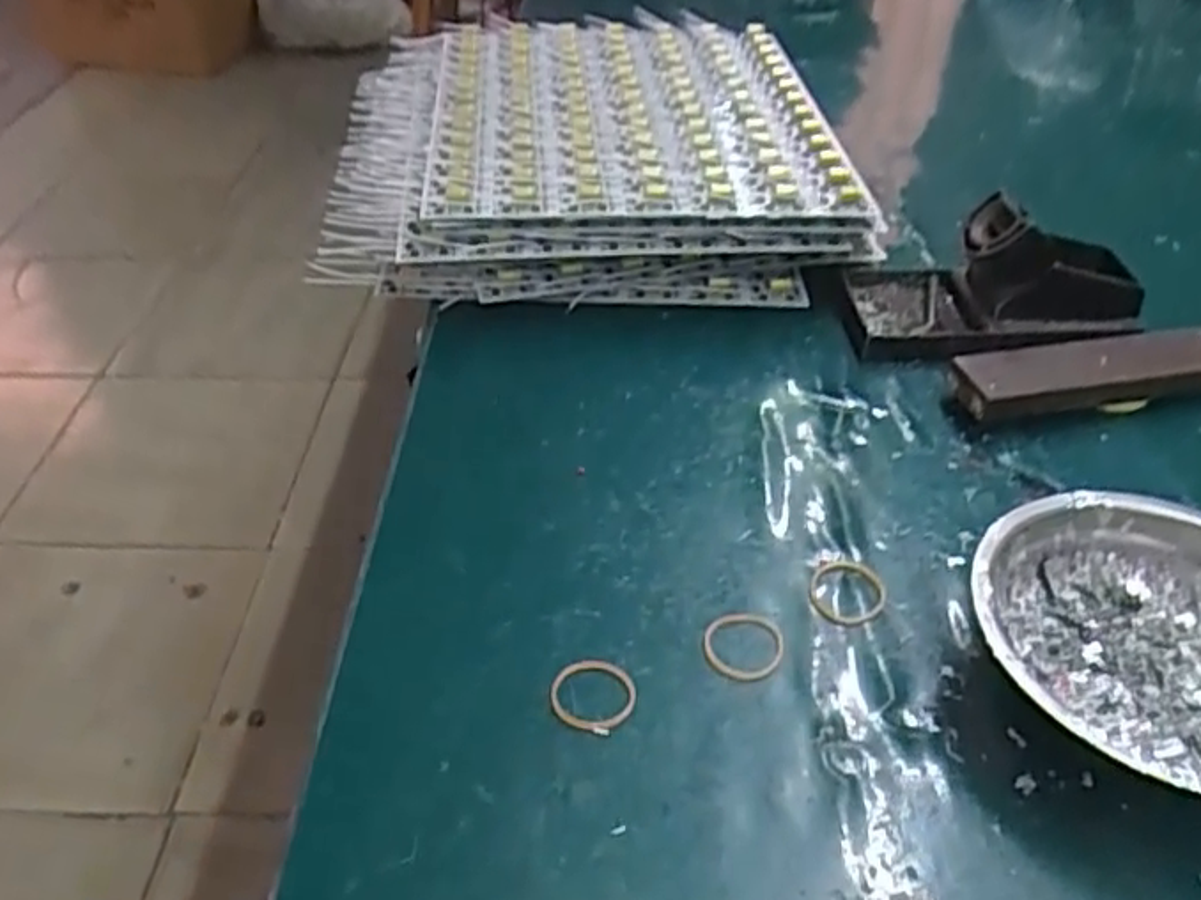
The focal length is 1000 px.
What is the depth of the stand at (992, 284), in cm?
53.0
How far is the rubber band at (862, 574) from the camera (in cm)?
39.5
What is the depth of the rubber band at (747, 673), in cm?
37.2
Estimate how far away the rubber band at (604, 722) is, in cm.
35.5
